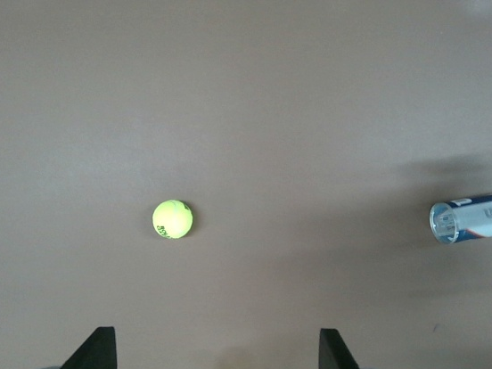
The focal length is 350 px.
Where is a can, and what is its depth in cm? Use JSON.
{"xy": [477, 218], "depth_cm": 58.5}
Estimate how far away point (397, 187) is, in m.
0.643
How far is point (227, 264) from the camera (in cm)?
65.2
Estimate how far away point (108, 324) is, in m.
0.661
